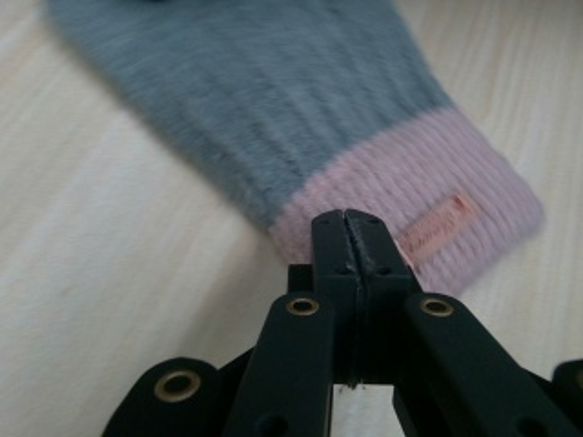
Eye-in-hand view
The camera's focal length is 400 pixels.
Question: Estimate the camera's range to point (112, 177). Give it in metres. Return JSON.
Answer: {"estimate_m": 0.119}

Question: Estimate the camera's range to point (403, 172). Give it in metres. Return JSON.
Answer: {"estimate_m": 0.139}

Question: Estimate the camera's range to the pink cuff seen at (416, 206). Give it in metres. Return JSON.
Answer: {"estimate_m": 0.126}

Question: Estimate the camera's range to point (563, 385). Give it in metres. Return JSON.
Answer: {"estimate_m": 0.055}

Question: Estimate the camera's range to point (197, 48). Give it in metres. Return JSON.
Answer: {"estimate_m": 0.139}

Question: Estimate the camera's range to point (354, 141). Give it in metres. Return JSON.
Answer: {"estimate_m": 0.140}

